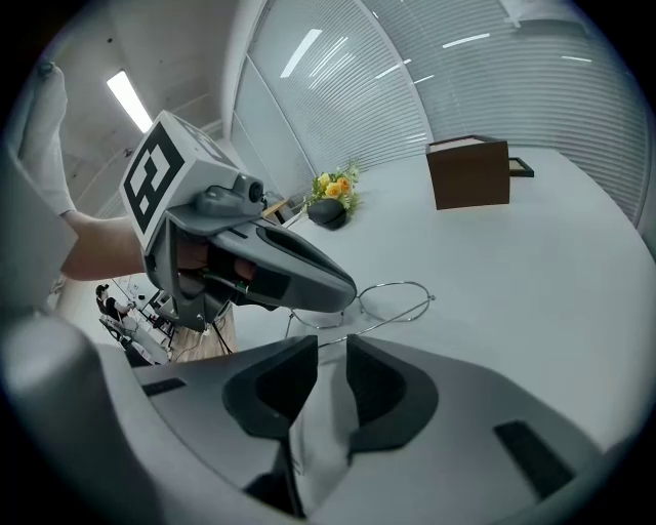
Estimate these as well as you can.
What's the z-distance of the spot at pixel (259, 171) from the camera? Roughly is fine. 234 cm
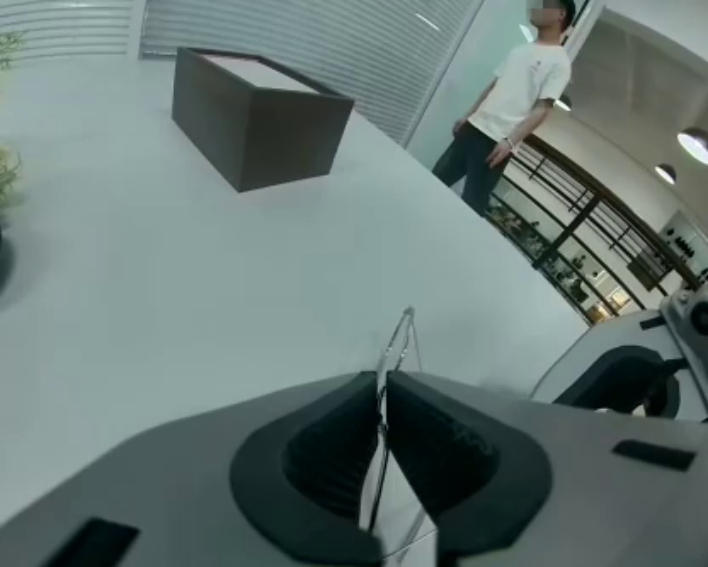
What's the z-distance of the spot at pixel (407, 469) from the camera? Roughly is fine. 9 cm
